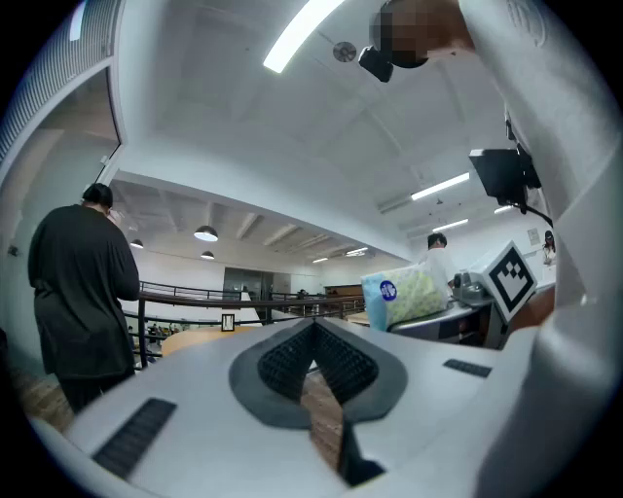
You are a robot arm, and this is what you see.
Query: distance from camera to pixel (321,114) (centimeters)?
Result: 181.0 cm
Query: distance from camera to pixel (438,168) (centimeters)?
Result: 242.7 cm
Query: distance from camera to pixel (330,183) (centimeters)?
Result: 268.9 cm
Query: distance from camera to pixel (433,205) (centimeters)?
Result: 352.9 cm
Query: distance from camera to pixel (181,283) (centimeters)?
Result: 432.4 cm
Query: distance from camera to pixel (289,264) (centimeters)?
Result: 674.2 cm
